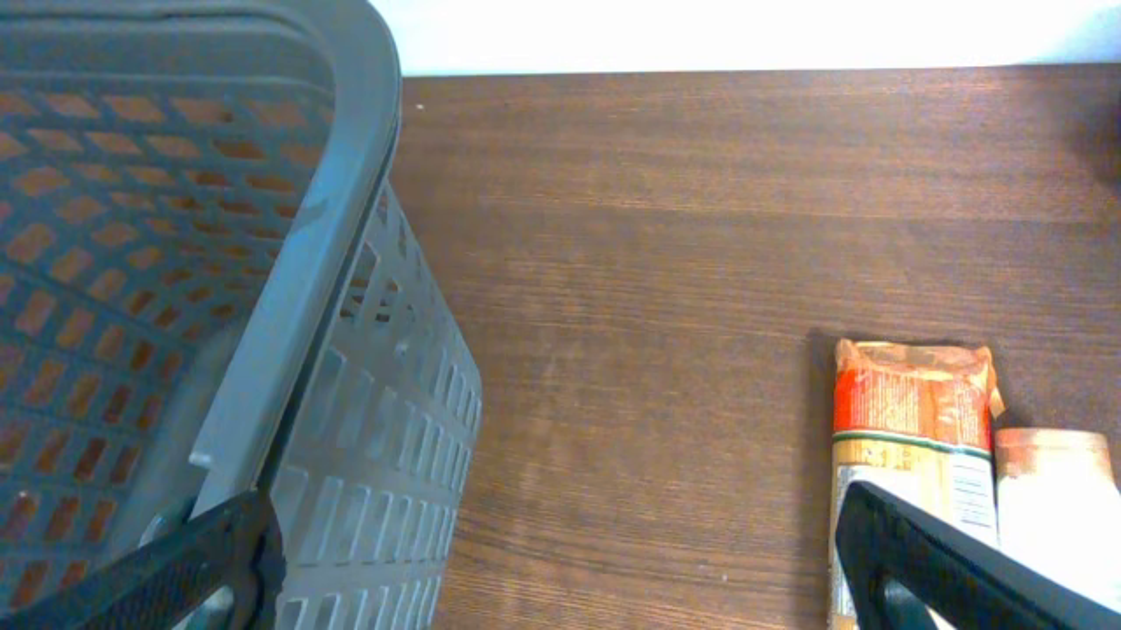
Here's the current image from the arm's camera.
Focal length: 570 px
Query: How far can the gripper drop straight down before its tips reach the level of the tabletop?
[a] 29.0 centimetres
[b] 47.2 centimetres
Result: a
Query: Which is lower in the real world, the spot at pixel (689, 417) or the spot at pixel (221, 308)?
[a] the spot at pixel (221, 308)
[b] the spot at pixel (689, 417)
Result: b
